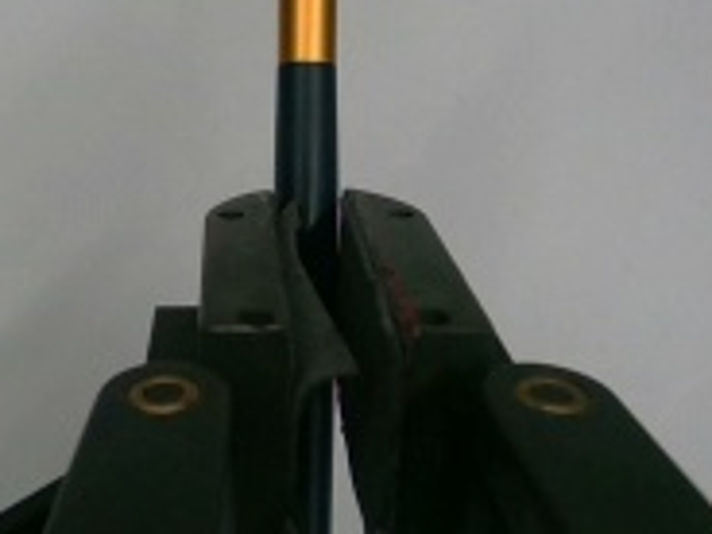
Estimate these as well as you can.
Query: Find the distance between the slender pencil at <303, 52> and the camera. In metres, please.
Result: 0.089 m
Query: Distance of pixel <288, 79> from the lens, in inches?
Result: 3.5 in
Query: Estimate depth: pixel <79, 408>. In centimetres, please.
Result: 16.6 cm
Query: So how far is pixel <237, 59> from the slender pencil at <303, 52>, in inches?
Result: 4.4 in
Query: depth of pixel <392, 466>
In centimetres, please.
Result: 8.0 cm
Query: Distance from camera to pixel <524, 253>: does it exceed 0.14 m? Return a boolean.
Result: True
